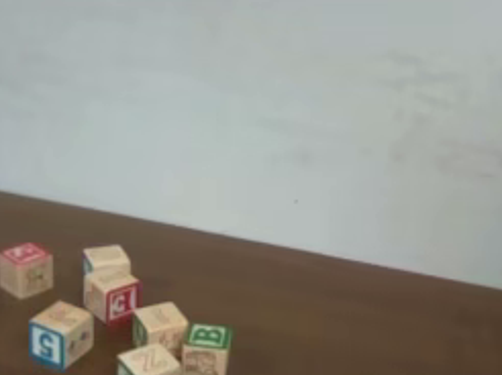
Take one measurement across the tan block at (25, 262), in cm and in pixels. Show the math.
True size: about 4.2 cm
Edges: (25, 243), (25, 296)
Size in pixels = 296 - 243 = 53 px
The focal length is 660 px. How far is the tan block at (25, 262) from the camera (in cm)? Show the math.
Distance from the camera = focal length * true size / size in pixels = 660 * 4.2 / 53 = 52.3 cm
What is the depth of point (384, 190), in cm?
63.6
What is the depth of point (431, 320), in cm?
58.5
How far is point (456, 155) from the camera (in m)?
0.612
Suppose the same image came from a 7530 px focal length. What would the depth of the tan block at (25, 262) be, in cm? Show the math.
Distance from the camera = focal length * true size / size in pixels = 7530 * 4.2 / 53 = 596.7 cm
